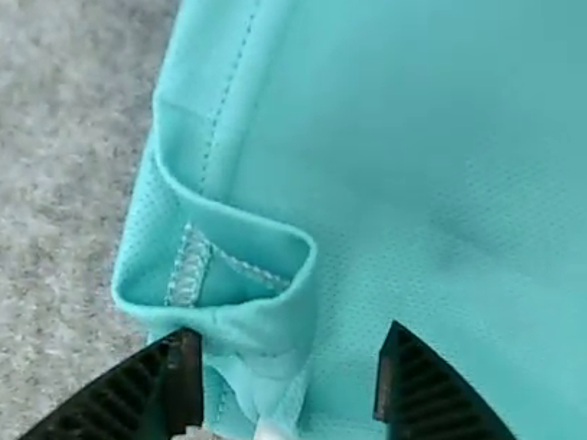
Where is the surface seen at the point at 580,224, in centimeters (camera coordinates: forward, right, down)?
(14.3, 5.9, 0.1)

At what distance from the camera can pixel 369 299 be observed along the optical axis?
0.145 metres

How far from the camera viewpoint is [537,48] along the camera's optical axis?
127 mm

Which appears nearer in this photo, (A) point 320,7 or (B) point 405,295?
(A) point 320,7

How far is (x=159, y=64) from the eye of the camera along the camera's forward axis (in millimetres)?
122

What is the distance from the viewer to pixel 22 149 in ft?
0.420

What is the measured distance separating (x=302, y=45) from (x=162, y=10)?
26 mm

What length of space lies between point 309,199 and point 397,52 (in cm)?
3.2

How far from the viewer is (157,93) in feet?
0.393

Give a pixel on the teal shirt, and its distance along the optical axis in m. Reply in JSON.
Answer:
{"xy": [475, 120], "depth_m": 0.132}

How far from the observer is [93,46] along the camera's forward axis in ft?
0.392

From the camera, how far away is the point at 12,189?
13.2cm

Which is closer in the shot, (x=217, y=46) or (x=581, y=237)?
(x=217, y=46)

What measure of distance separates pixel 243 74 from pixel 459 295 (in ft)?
0.221

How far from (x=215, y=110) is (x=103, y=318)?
5.9cm

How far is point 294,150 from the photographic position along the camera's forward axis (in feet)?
0.423

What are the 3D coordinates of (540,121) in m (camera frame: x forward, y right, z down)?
(0.134, 0.047, -0.019)
